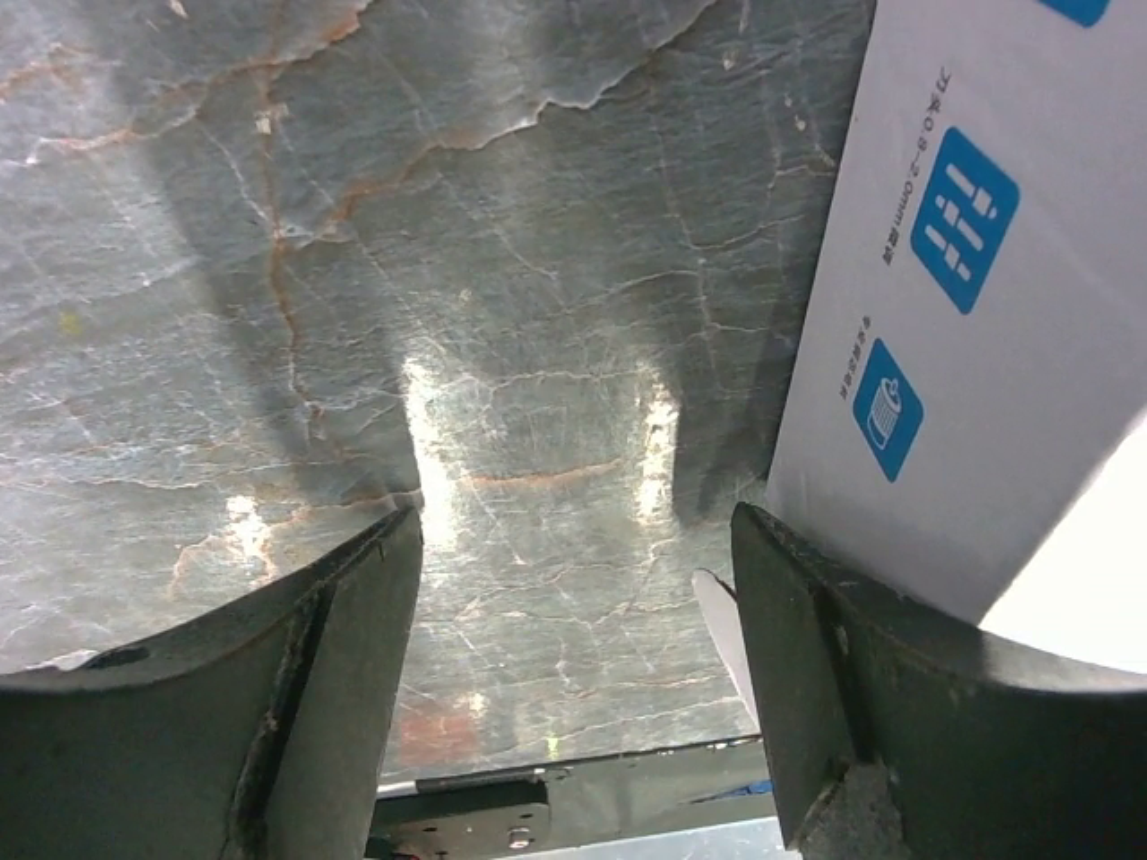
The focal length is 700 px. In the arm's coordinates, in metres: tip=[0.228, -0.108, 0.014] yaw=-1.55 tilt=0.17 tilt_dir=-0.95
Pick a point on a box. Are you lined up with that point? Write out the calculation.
Box: at (961, 447)
Where the gripper would land: (571, 492)
Error right in the picture ≈ 0.043 m
Error up in the picture ≈ 0.057 m
Picture right, in the arm's axes = (cos(yaw), sin(yaw)) = (cos(-1.55), sin(-1.55)) = (0.021, -1.000)
Picture up, in the arm's axes = (-sin(yaw), cos(yaw)) = (1.000, 0.021)
Move = error right × picture right + error up × picture up = 0.043 × (0.021, -1.000) + 0.057 × (1.000, 0.021) = (0.058, -0.042) m
New position = tip + move = (0.228, -0.108) + (0.058, -0.042) = (0.286, -0.150) m
Distance to move = √(0.058² + (-0.042)²) = 0.072 m
Lined up (within 0.02 m)? 0.072 ≥ 0.02, so no
